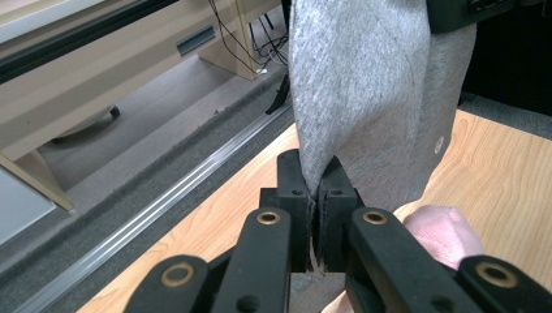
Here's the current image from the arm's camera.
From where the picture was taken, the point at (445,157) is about 439 mm away.
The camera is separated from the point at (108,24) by 761 mm.
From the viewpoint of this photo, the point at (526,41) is 988 mm away.
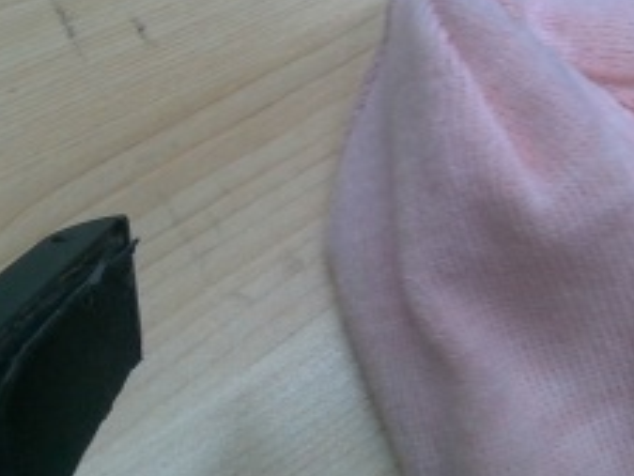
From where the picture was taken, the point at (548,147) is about 146 mm away.
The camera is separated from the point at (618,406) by 121 mm.
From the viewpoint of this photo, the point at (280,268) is 165 mm away.
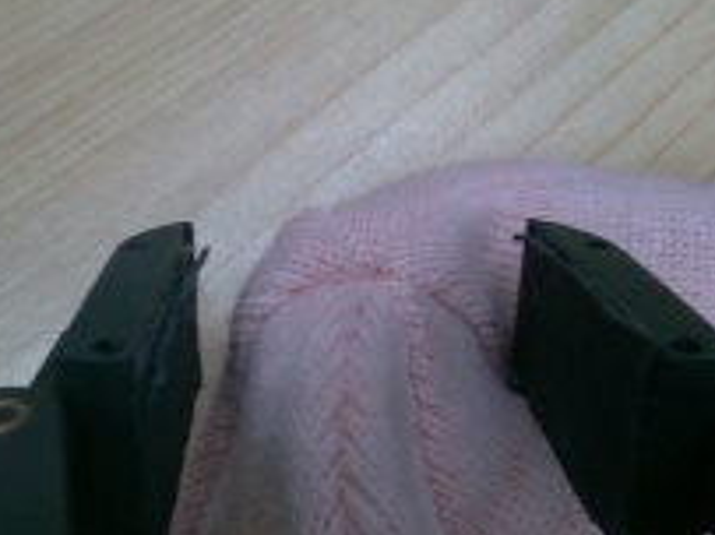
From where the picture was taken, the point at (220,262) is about 127 mm away.
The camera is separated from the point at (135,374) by 68 mm.
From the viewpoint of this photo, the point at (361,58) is 141 mm away.
